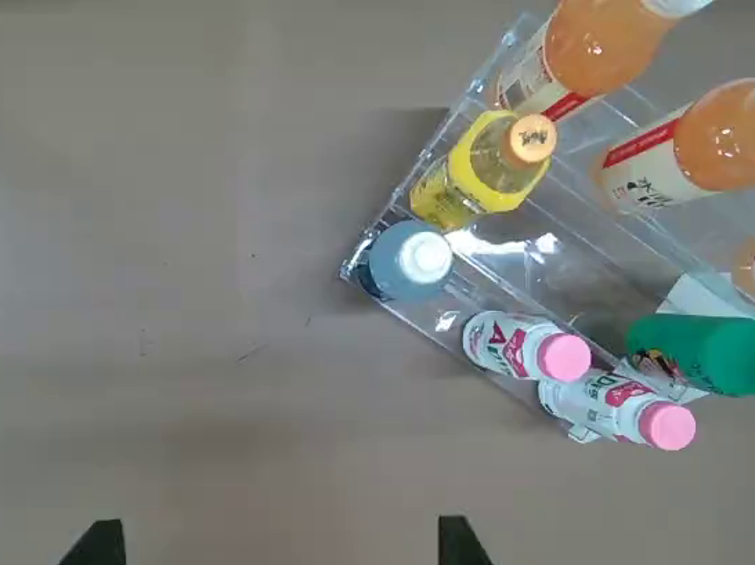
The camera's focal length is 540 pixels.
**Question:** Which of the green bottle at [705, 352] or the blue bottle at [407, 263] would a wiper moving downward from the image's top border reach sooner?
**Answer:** The blue bottle

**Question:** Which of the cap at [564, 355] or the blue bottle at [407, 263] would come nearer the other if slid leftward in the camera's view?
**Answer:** The cap

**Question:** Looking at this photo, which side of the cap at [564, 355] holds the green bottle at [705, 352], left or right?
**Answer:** Right

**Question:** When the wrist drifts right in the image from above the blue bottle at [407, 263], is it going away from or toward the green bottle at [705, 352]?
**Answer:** Toward

